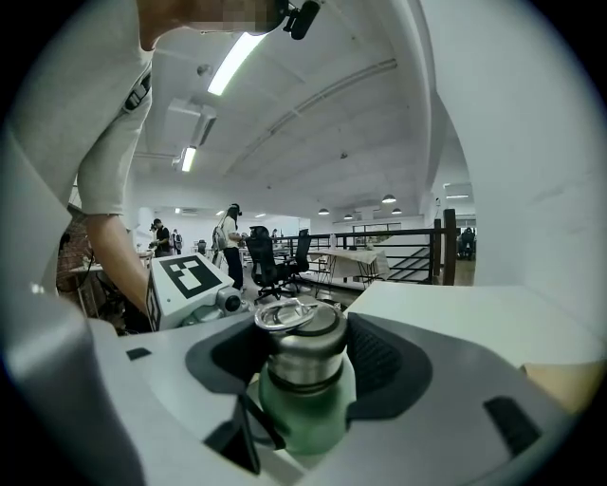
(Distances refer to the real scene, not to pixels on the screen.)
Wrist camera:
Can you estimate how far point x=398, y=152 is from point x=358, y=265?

approx. 13.6 feet

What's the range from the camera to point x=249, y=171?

approx. 16.0 feet

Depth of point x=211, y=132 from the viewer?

approx. 8.2 feet

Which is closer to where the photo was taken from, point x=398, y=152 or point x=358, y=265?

point x=358, y=265

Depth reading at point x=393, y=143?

approx. 10.8 feet

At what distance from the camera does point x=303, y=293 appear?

approx. 8.0 feet

